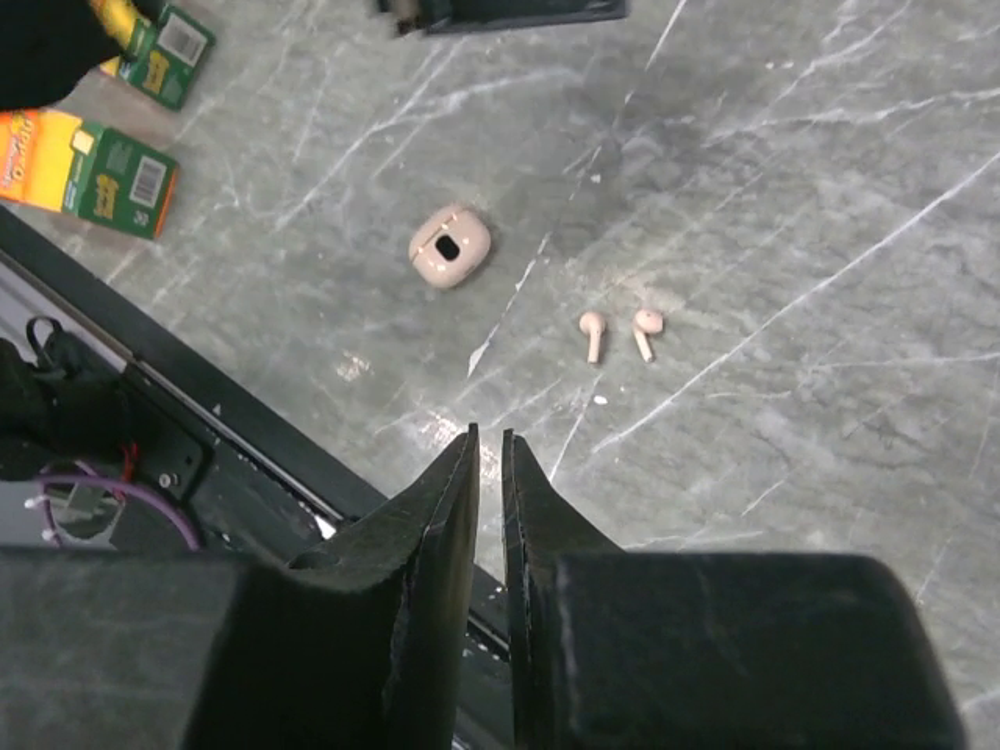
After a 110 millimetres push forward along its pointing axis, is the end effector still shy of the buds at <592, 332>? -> yes
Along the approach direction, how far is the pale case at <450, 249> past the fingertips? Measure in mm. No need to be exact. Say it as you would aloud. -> two hundred thirty-four millimetres
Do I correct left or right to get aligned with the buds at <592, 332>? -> right
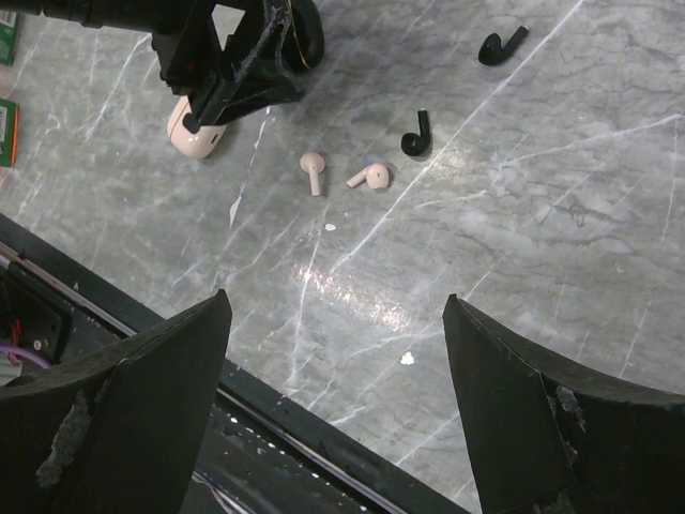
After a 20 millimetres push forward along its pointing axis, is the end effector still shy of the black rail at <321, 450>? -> no
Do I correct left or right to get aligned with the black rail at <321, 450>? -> left
